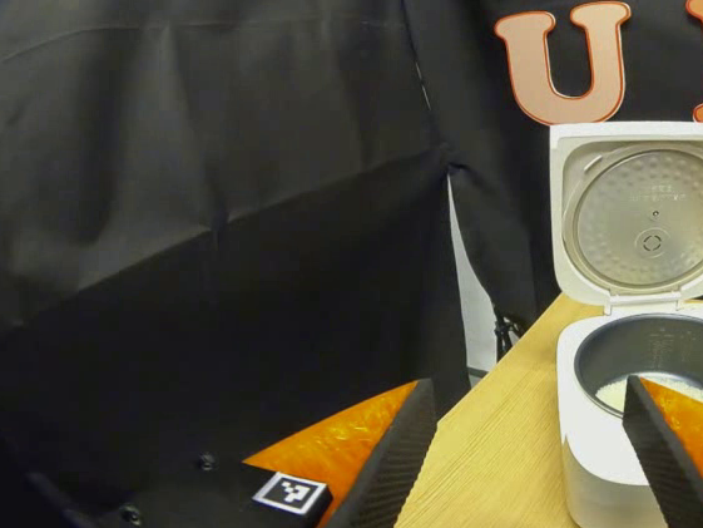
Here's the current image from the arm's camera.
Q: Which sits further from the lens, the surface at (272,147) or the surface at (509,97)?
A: The surface at (509,97)
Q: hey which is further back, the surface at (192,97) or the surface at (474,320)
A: The surface at (474,320)
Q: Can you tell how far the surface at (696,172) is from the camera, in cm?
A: About 27.7cm
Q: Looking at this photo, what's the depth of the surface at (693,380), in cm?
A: About 35.4cm
